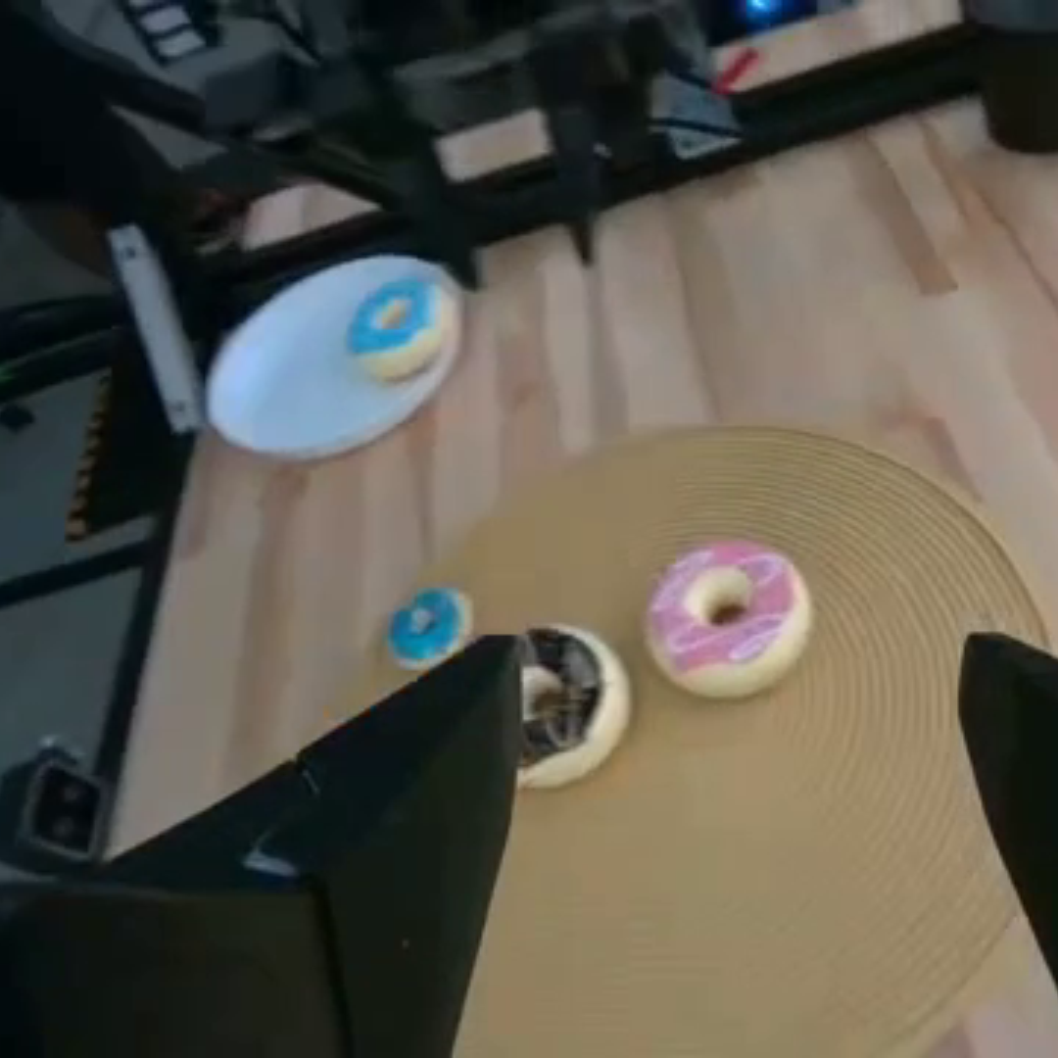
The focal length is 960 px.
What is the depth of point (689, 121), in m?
0.74
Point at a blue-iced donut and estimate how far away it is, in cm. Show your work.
Pixel: (430, 627)
Edge pixels: (397, 661), (463, 595)
Size in the image = √((463 − 397)² + (661 − 595)²) = 93 px
True size ≈ 5.0 cm
Distance = focal length × true size ÷ size in the image = 960 × 5.0 ÷ 93 = 51.6 cm
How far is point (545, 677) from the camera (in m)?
0.47
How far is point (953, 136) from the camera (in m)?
0.69
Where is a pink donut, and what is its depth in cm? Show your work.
Pixel: (730, 606)
Edge pixels: (648, 618), (809, 618)
Size in the image = 809 − 648 = 161 px
True size ≈ 7.8 cm
Distance = focal length × true size ÷ size in the image = 960 × 7.8 ÷ 161 = 46.5 cm
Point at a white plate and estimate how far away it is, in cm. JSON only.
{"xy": [301, 407], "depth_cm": 67.4}
